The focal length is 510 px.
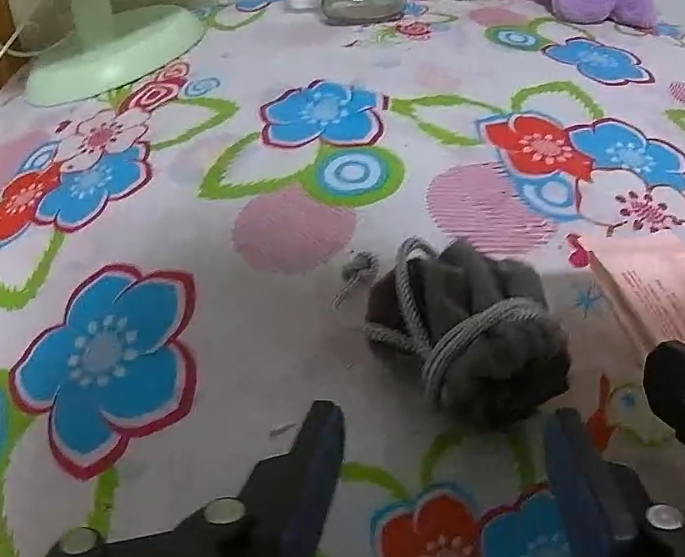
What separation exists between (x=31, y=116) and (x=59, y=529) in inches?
13.31

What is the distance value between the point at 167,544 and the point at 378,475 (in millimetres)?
81

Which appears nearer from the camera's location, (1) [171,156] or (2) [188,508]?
(2) [188,508]

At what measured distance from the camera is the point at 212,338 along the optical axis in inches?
7.21

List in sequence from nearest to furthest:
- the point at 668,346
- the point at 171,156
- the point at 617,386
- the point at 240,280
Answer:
the point at 668,346 < the point at 617,386 < the point at 240,280 < the point at 171,156

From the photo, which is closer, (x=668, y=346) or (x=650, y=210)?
(x=668, y=346)

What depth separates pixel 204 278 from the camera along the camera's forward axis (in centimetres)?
20.4

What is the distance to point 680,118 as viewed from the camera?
271mm

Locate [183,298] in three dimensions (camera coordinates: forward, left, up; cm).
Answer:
(19.8, 6.4, -0.8)

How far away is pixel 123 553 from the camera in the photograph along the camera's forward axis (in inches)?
2.89

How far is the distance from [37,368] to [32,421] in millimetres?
24

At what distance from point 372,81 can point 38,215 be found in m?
0.219

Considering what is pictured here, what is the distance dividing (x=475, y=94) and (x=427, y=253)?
0.150m

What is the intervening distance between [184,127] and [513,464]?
0.258 m

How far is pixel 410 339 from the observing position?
158 millimetres

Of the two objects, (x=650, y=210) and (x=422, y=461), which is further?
(x=650, y=210)

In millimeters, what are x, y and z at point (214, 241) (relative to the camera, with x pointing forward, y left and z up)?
(219, 56, 16)

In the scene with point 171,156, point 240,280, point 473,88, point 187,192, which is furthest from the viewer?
point 473,88

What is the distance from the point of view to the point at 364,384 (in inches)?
6.47

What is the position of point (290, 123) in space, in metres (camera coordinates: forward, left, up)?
(0.282, 0.031, 0.087)

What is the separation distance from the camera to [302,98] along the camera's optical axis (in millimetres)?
302

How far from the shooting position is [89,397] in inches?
6.65

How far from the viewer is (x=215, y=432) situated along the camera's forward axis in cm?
15.7
